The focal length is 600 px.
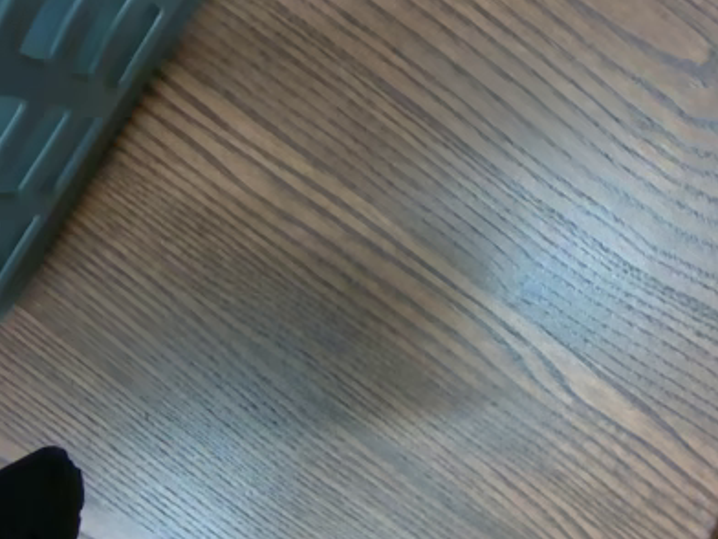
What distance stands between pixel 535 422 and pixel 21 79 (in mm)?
200

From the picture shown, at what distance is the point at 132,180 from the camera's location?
0.231 m

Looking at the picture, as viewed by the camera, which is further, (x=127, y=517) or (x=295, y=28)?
(x=127, y=517)

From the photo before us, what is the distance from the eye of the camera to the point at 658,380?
225 millimetres

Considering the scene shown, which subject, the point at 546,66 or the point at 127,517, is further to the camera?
the point at 127,517

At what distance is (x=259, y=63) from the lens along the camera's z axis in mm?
223

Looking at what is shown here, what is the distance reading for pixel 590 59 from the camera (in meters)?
0.215

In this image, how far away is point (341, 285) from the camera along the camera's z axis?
0.230 meters

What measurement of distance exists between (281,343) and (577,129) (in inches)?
5.48

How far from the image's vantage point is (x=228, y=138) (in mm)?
227

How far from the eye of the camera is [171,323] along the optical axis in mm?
236

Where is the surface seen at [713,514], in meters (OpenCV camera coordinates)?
(0.143, 0.099, 0.229)

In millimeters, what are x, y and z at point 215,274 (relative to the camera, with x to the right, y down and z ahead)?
(-55, 2, 232)

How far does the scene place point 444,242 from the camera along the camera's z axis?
0.225m

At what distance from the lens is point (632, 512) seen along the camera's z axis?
23.1cm

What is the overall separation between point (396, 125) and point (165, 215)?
0.094 metres

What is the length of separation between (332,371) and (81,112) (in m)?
0.124

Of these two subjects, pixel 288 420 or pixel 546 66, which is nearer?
pixel 546 66

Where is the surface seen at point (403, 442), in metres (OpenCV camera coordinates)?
(0.018, 0.069, 0.234)

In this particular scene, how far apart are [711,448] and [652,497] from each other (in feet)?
0.100

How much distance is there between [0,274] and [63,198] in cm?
3.0
